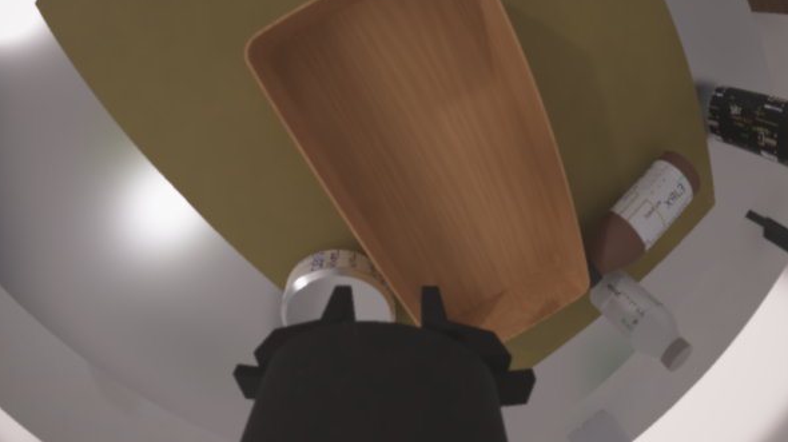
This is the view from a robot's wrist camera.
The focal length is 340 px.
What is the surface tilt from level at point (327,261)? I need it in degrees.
approx. 90 degrees
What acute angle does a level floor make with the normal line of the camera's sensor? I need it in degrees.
approx. 66 degrees
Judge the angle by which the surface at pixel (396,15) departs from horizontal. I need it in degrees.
approx. 0 degrees
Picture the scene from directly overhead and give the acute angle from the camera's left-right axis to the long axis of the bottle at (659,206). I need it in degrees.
approx. 44 degrees
